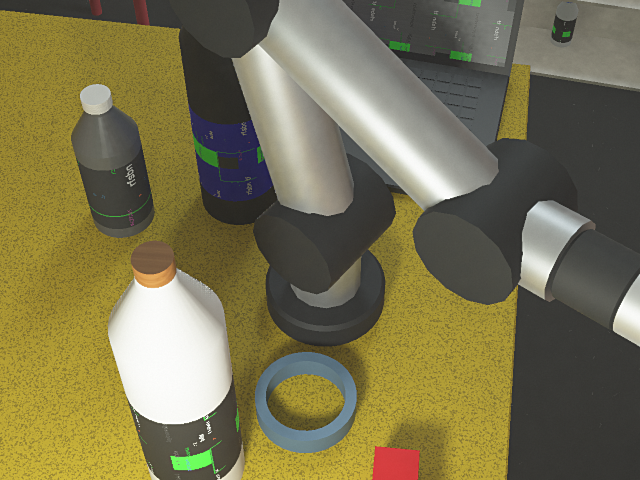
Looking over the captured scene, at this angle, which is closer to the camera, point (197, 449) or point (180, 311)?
point (180, 311)

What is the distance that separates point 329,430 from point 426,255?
214 millimetres

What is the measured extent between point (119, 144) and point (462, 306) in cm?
38.8

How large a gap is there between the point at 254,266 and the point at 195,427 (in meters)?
0.310

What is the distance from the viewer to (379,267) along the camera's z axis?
105.0cm

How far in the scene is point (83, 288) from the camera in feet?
3.539

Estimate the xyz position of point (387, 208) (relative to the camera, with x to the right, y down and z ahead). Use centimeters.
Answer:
(6.4, -3.0, 96.1)

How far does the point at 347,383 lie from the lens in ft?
3.198

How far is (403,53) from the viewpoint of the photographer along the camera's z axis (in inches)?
50.65

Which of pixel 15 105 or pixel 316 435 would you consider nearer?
pixel 316 435

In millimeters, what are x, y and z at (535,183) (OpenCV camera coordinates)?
(168, -44, 796)

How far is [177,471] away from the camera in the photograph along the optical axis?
86.5cm

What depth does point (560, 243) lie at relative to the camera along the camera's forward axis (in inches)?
30.13

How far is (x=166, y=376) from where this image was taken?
2.448 ft

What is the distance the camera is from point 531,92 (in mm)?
2565

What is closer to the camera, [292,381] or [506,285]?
[506,285]

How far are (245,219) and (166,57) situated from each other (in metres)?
0.304
